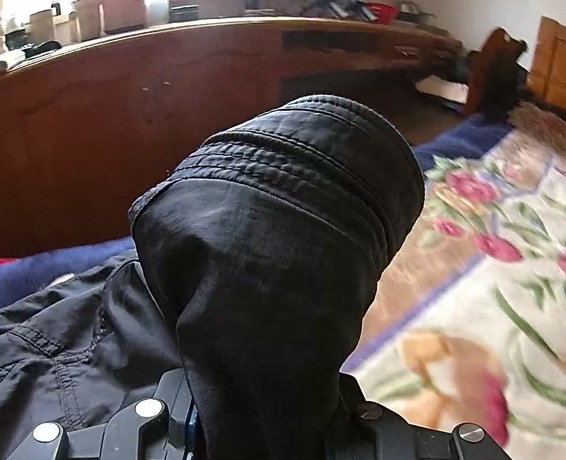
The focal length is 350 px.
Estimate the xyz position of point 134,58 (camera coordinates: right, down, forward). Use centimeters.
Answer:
(-33.4, -40.4, 67.8)

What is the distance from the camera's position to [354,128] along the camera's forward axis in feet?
0.36

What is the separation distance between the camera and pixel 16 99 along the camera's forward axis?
54.5 cm

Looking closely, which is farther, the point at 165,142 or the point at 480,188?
the point at 165,142

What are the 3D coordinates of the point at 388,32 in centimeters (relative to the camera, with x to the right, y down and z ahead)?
(42.1, -78.2, 116.5)

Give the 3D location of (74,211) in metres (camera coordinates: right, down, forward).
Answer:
(-0.523, -0.055, 0.760)

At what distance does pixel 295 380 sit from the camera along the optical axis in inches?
3.27

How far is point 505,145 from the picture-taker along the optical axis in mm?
714

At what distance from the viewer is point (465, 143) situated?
0.69 m

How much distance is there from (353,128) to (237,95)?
880 millimetres

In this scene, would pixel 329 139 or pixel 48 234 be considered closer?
pixel 329 139

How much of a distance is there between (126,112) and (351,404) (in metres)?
0.82

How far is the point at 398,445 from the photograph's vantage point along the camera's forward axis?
0.225 feet

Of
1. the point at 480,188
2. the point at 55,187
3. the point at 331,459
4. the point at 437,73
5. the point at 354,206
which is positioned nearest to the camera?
the point at 331,459

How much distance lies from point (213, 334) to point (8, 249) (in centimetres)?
89.7

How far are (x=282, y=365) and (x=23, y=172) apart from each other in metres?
0.83

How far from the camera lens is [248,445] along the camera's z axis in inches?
3.09

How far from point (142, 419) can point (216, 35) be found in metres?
0.90

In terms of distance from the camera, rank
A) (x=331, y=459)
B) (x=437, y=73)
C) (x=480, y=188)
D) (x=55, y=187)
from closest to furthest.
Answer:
(x=331, y=459)
(x=480, y=188)
(x=55, y=187)
(x=437, y=73)

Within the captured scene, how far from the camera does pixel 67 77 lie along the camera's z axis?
1.968 feet

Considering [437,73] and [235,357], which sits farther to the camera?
[437,73]

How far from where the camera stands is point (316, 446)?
0.272 ft

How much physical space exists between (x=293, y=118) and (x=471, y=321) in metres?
0.31
